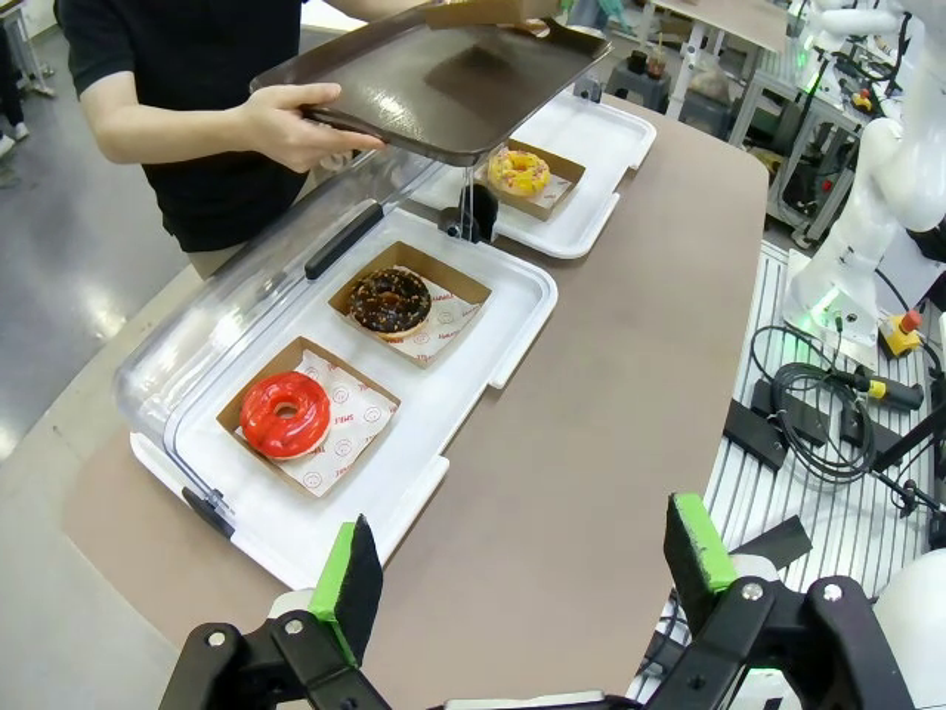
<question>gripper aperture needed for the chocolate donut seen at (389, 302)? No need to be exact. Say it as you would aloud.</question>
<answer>Ten centimetres.</answer>
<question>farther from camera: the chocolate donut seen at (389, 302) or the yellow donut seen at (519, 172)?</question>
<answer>The yellow donut.</answer>
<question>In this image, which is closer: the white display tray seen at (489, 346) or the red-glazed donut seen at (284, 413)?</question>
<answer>The red-glazed donut.</answer>
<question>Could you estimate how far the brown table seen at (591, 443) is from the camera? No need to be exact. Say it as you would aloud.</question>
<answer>Fifty-five centimetres.</answer>
